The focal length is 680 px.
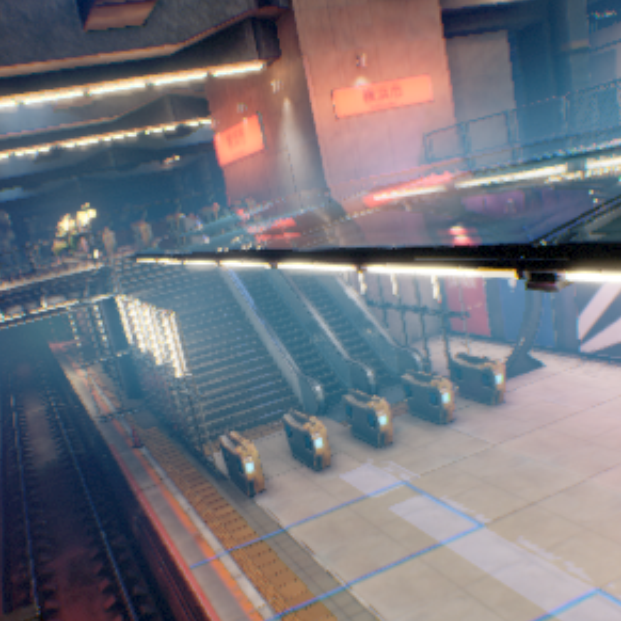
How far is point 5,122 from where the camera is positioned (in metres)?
35.9

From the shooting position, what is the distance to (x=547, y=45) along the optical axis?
34.0 metres

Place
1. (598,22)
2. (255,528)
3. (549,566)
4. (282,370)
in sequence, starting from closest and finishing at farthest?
(549,566), (255,528), (282,370), (598,22)

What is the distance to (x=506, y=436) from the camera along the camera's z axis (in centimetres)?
1804

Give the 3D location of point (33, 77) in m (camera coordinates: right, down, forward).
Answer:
(-9.80, -8.02, 24.80)

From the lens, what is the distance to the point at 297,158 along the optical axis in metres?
29.6

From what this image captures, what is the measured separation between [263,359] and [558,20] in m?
21.5

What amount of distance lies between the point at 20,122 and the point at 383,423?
90.4 ft

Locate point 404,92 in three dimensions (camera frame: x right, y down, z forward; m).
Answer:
(3.75, -8.58, 28.85)

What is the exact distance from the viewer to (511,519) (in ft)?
45.2

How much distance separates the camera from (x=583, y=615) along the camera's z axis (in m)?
10.5

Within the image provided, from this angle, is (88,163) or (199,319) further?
(88,163)

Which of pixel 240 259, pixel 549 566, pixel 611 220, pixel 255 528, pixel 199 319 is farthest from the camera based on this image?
pixel 199 319

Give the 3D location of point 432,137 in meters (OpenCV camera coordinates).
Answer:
(5.04, -7.01, 29.66)

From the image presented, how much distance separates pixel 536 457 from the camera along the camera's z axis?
1642 centimetres

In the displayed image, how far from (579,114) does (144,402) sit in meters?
24.5

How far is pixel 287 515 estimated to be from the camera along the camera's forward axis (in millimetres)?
15891

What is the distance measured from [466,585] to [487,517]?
248 cm

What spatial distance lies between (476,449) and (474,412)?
2.72 meters

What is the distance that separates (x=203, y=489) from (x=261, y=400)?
5682mm

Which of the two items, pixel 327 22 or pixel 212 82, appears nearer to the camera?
pixel 327 22

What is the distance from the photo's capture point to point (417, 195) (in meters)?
11.2

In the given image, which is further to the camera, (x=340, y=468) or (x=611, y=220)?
(x=340, y=468)
